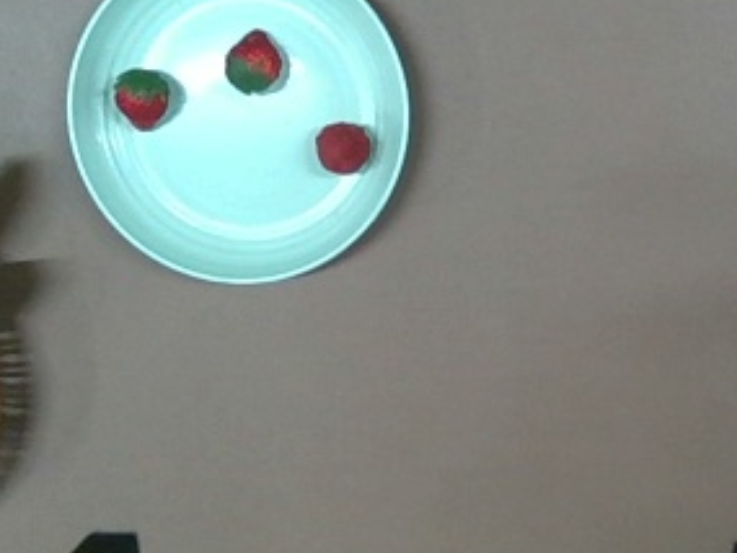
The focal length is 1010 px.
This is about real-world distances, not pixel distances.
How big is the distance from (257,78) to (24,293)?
206 mm

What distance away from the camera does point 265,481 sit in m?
0.656

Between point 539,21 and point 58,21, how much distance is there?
11.26 inches

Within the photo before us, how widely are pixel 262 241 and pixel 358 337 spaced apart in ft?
0.274

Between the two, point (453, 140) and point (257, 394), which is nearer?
point (453, 140)

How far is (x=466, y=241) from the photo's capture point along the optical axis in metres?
0.611

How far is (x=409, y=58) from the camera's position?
23.40 inches

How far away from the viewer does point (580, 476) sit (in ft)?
2.069

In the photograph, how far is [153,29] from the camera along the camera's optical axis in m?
0.601

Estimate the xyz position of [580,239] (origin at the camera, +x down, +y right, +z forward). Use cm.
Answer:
(-2.3, 13.0, 60.2)

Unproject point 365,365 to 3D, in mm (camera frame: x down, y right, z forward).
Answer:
(55, 0, 633)

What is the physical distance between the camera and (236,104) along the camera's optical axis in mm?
606

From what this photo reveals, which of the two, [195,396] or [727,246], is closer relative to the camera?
[727,246]

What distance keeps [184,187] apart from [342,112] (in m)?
0.105

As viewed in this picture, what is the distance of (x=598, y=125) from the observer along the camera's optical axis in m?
0.588

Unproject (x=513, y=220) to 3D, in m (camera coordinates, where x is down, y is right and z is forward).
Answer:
(-0.034, 0.089, 0.605)

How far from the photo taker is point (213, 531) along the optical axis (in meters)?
0.667

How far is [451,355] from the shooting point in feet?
2.052

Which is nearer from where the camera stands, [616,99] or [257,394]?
[616,99]

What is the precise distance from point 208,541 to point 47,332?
167mm

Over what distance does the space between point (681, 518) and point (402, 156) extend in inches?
11.46
